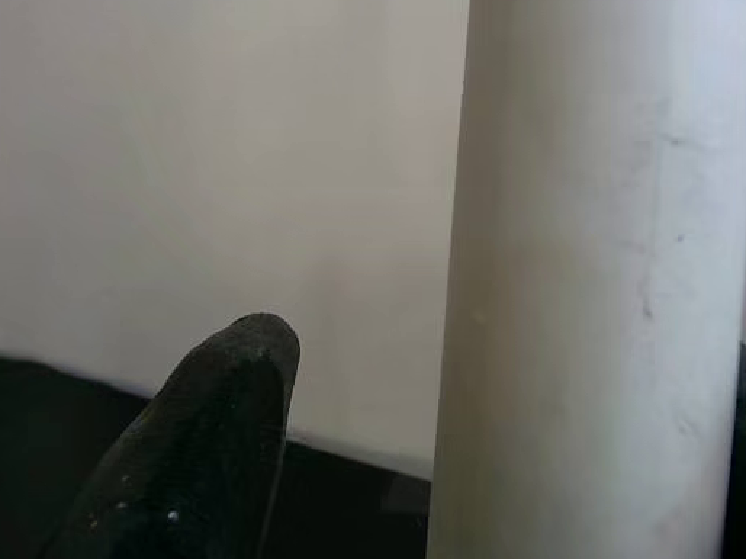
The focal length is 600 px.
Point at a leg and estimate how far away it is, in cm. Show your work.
Pixel: (595, 273)
Endpoints: (452, 245), (744, 268)
Size in the image = sqrt((744 - 452)^2 + (268 - 245)^2) = 293 px
Real size ≈ 3.2 cm
Distance = focal length * real size / size in the image = 600 * 3.2 / 293 = 6.6 cm
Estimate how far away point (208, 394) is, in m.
0.072
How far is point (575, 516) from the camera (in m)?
0.060
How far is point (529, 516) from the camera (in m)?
0.061
